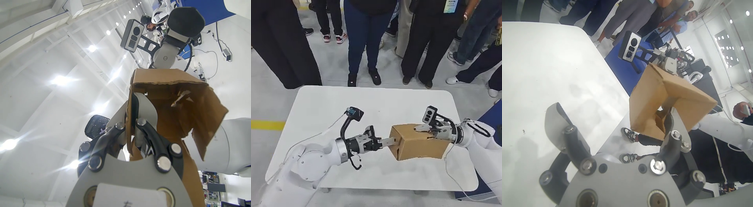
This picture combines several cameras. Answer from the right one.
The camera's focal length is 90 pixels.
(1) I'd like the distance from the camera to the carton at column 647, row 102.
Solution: 11.3 centimeters
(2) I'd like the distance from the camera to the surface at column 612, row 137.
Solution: 125.6 centimeters
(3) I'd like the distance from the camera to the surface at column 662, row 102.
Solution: 11.1 centimeters
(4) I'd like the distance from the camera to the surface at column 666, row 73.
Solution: 13.9 centimeters
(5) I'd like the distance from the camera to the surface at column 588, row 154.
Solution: 6.8 centimeters
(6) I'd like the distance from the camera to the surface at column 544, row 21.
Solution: 108.6 centimeters
